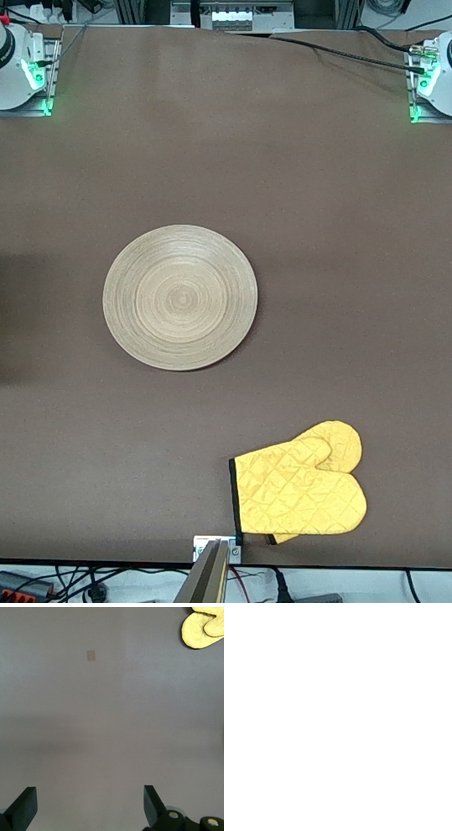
1. closest to cam between the yellow oven mitt located at (213,625) and the spot at (157,821)?
Between the spot at (157,821) and the yellow oven mitt located at (213,625), the nearer to the camera turns out to be the spot at (157,821).
2. what depth is the spot at (120,786) at
The z-distance from the camera to the spot at (120,786) is 61.0 cm.
3. I need the actual distance from the spot at (157,821) to the yellow oven mitt located at (213,625), not the on-screen one.
The spot at (157,821) and the yellow oven mitt located at (213,625) are 57.8 cm apart.
4. Distance of the spot at (135,710) from the lens?
From where the picture was taken, the spot at (135,710) is about 56.8 cm away.
5. Estimate the distance between the camera and the spot at (102,626).
The spot at (102,626) is at a depth of 52.2 cm.
